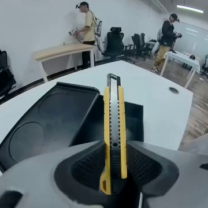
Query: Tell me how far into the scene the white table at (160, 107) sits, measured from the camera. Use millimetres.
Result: The depth is 291 millimetres.
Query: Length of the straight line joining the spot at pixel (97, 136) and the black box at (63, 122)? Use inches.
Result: Around 3.8 inches.
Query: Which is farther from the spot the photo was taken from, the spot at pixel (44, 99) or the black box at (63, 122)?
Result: The spot at pixel (44, 99) is more distant.
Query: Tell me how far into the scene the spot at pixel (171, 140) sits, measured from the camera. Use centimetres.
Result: That's 19.7 centimetres.
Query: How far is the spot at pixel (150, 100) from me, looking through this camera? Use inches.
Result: It's about 12.7 inches away.
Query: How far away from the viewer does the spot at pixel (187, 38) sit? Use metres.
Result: 2.739 metres from the camera.
